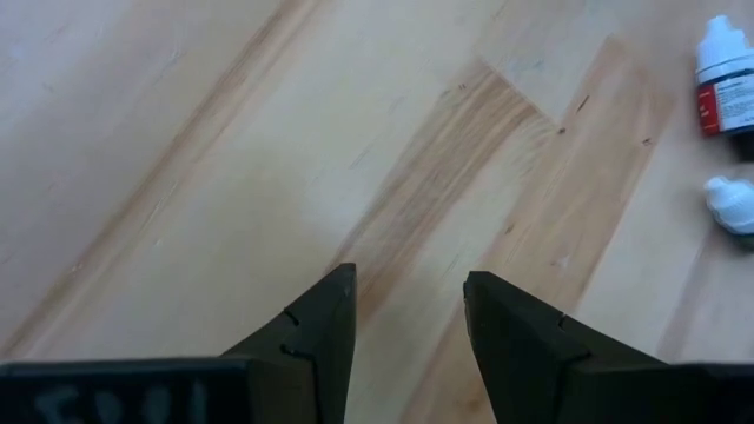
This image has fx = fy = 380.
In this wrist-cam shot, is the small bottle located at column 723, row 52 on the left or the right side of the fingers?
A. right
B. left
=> A.
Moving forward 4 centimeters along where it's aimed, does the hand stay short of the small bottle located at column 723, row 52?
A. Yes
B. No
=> A.
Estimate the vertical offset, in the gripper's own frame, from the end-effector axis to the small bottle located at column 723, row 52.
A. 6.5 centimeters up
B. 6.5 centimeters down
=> A.
